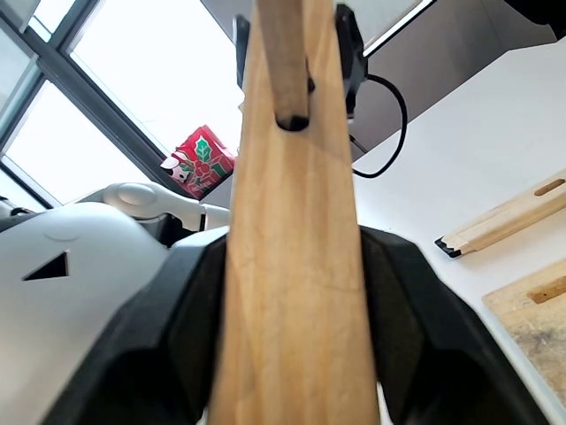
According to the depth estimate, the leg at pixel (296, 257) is 3 inches from the camera.
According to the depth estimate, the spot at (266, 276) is 3 inches from the camera.
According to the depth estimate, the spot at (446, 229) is 15 inches from the camera.
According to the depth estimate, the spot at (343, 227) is 3 inches from the camera.
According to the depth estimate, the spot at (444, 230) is 15 inches from the camera.
